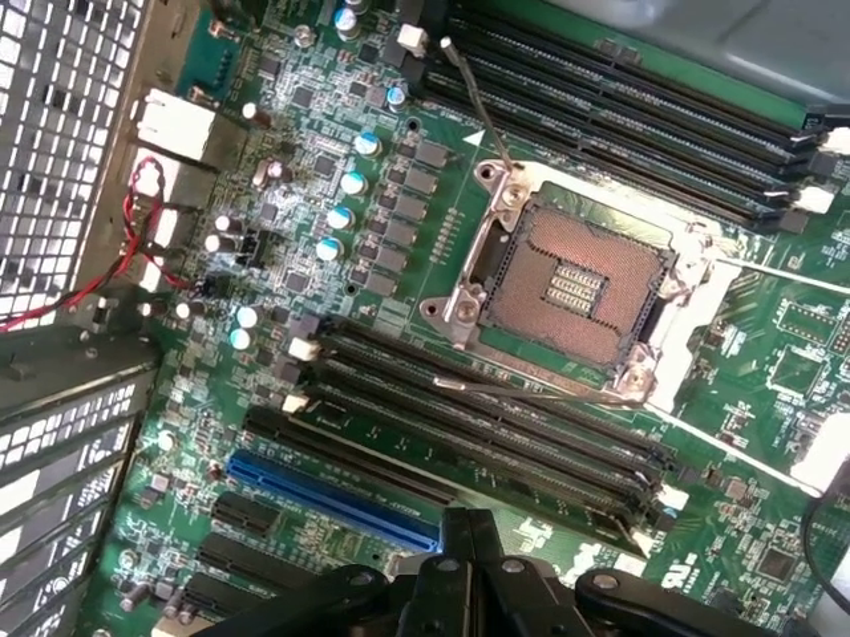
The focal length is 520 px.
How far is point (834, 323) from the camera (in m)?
0.197
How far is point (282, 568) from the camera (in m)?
0.221
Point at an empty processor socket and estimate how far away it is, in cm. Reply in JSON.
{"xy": [571, 285], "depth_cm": 20.0}
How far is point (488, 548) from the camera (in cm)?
11.8
